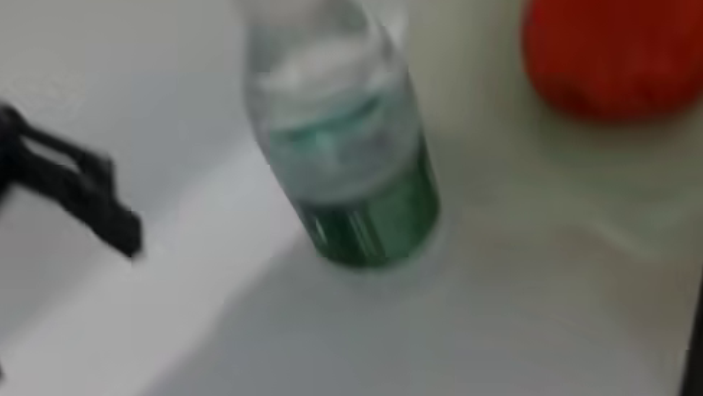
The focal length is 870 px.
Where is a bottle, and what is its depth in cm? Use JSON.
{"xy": [329, 91], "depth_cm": 28.7}
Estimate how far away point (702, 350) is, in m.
0.27
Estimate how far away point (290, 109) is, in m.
0.29
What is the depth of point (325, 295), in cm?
40.0
